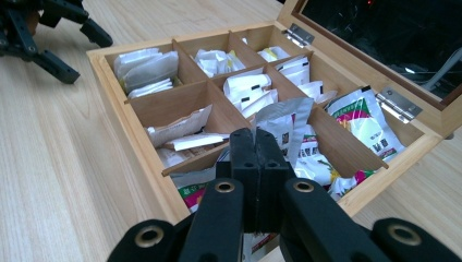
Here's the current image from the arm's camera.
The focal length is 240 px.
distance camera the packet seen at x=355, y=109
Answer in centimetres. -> 22
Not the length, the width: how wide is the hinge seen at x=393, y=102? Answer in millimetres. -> 20
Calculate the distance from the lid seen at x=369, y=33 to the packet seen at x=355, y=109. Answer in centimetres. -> 197
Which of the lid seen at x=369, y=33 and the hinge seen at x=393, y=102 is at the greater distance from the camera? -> lid
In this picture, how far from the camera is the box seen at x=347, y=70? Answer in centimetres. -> 25
